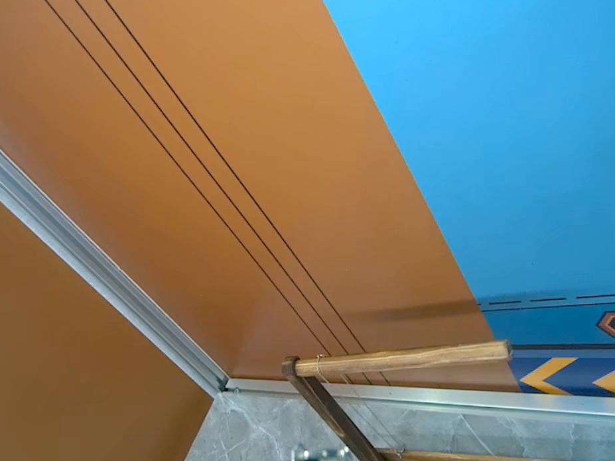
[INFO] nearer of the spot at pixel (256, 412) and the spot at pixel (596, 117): the spot at pixel (596, 117)
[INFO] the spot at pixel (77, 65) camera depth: 51 centimetres
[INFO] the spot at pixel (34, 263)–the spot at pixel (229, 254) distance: 36 centimetres
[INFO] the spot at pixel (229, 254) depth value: 66 centimetres
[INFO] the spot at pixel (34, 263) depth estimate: 75 centimetres
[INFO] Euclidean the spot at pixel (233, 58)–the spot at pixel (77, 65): 21 centimetres
